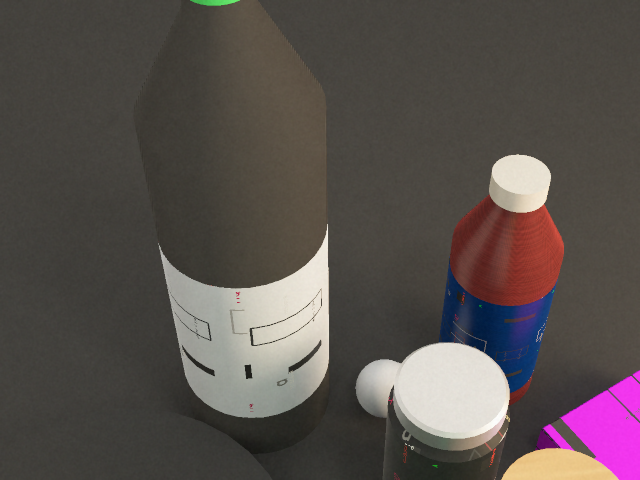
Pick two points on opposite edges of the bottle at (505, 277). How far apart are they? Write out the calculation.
Actual size ≈ 6.0 cm
Endpoints: (449, 263), (554, 289)
Size in pixels = √((554 − 449)² + (289 − 263)²) = 108 px
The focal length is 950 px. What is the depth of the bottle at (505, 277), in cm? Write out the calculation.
Depth = focal length × actual size ÷ size in pixels = 950 × 6.0 ÷ 108 = 52.8 cm
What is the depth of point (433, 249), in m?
0.69
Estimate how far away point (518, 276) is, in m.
0.50
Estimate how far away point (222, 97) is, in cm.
39.2
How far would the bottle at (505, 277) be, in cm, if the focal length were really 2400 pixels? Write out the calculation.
Depth = focal length × actual size ÷ size in pixels = 2400 × 6.0 ÷ 108 = 133.3 cm
